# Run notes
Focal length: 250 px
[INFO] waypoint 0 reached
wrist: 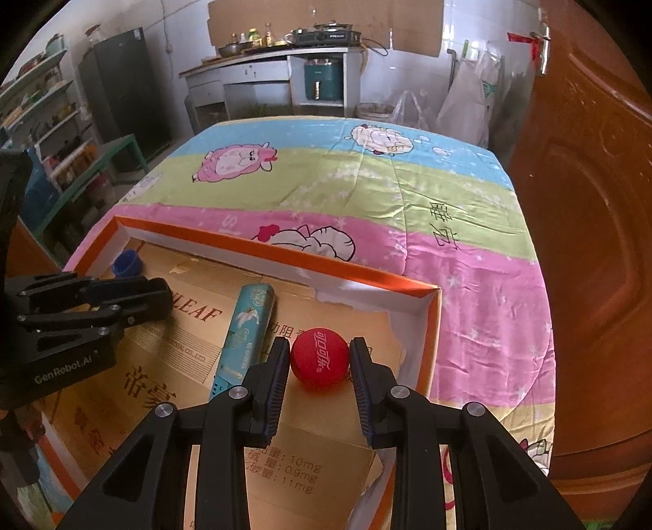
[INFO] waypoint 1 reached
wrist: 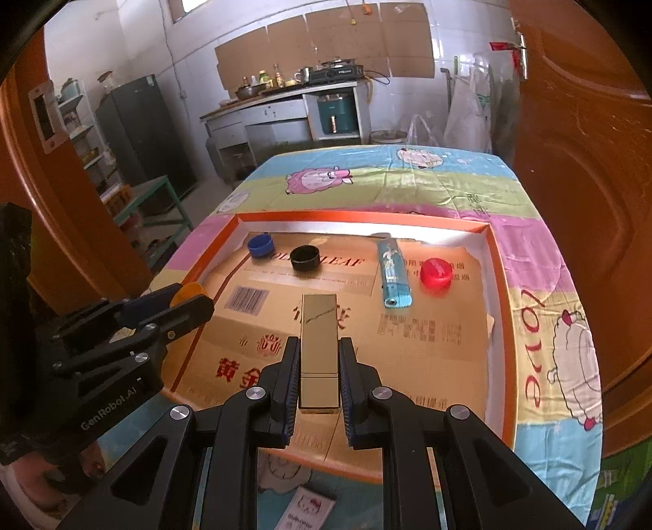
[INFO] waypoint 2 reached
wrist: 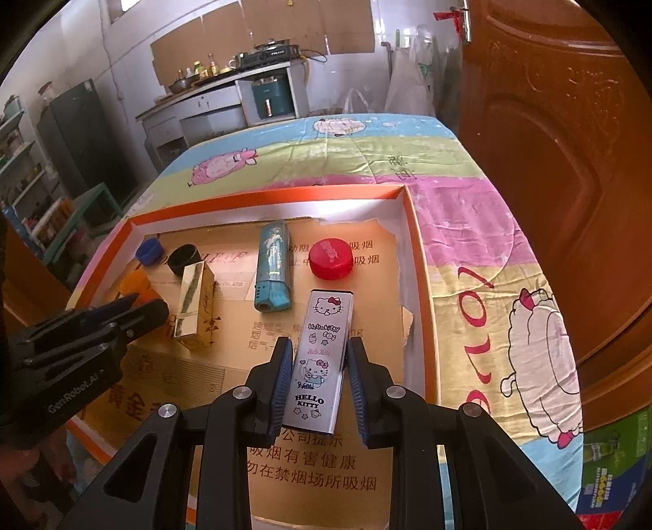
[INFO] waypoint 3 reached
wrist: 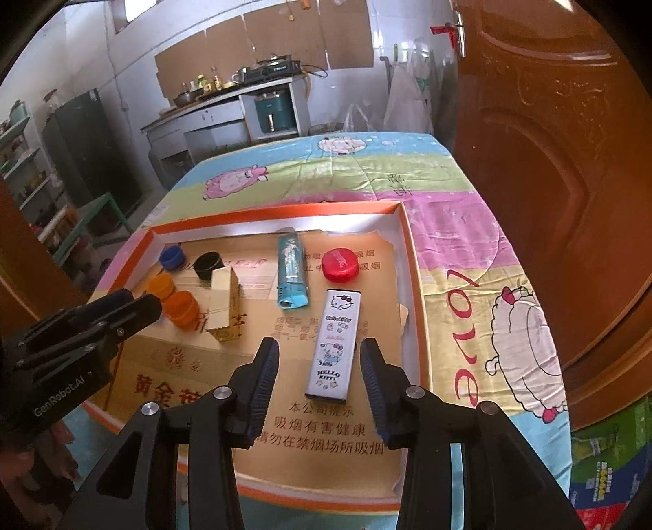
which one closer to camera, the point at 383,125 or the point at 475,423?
I'd say the point at 475,423.
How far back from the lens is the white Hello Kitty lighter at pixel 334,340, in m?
0.156 meters from the camera.
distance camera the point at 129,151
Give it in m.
Looks like 1.845 meters.
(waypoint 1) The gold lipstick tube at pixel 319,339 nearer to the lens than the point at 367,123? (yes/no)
Yes.
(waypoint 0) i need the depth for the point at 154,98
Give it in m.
The depth is 1.610 meters.
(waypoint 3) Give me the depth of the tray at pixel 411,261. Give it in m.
0.174 meters.
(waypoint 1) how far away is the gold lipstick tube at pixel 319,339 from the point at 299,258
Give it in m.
About 0.152 meters.
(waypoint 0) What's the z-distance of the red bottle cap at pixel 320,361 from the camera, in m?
0.112 meters from the camera.
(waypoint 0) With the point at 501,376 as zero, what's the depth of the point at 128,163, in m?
Depth difference is 1.603 meters.
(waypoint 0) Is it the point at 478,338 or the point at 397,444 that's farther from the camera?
The point at 478,338 is the farther one.
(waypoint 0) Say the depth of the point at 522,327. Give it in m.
Maybe 0.141 meters.
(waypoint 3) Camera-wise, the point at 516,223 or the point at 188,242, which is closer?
Should be the point at 188,242.
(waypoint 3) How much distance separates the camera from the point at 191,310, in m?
Approximately 0.189 meters.
